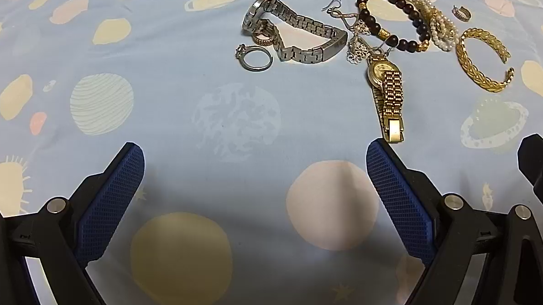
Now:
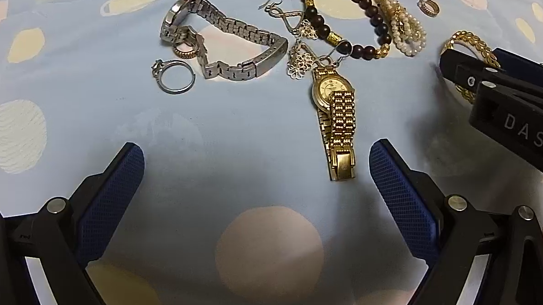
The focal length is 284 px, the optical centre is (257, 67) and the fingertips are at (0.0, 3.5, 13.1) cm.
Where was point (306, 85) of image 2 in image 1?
[362, 68]
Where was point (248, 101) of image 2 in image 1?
[316, 79]
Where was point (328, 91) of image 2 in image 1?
[380, 72]
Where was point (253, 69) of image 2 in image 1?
[321, 54]
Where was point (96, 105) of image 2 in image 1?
[184, 79]
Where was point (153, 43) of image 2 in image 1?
[234, 33]
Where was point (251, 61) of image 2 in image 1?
[319, 47]
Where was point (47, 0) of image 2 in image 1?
out of view
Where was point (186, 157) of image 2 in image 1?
[265, 120]
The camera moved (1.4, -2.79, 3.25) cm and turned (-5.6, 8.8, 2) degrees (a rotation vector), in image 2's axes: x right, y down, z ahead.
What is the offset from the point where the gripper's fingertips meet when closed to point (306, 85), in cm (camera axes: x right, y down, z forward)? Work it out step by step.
In image 1: (362, 68)
Lens distortion: small
With the camera's turn undone = (362, 68) rotated by (5.6, -8.8, -2) degrees = (315, 38)
Shift in y = 38 - 85 = -47 px
Pixels from centre = 38 - 67 = -29 px
Depth = (focal length · move down - pixels from centre · move ahead) / shift = (284 · (-2.79) - (-29) · 3.25) / (-47) = (-792.36 - (-94.25)) / (-47) = -698.11 / (-47) = 14.9 cm
Right of the camera = (x - centre x) · depth / focal length = (306 - 257) · 14.9 / 284 = 2.6 cm
Down from the camera = (y - centre y) · depth / focal length = (85 - 67) · 14.9 / 284 = 0.9 cm
Offset = (right, down, depth) - fingertips = (2.6, 0.9, 14.9) - (0.0, 3.5, 13.1) = (2.6, -2.6, 1.8) cm
Would closing now pinch that exact spot? no
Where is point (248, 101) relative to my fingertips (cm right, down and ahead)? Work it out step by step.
In image 1: (316, 79)
Lens distortion: small
With the camera's turn undone = (316, 79) rotated by (5.6, -8.8, -2) degrees = (271, 50)
Shift in y = 50 - 101 = -51 px
Pixels from centre = 50 - 67 = -17 px
Depth = (focal length · move down - pixels from centre · move ahead) / shift = (284 · (-2.79) - (-17) · 3.25) / (-51) = (-792.36 - (-55.25)) / (-51) = -737.11 / (-51) = 14.5 cm
Right of the camera = (x - centre x) · depth / focal length = (248 - 257) · 14.5 / 284 = -0.5 cm
Down from the camera = (y - centre y) · depth / focal length = (101 - 67) · 14.5 / 284 = 1.7 cm
Offset = (right, down, depth) - fingertips = (-0.5, 1.7, 14.5) - (0.0, 3.5, 13.1) = (-0.5, -1.8, 1.4) cm
Would closing now pinch that exact spot? no
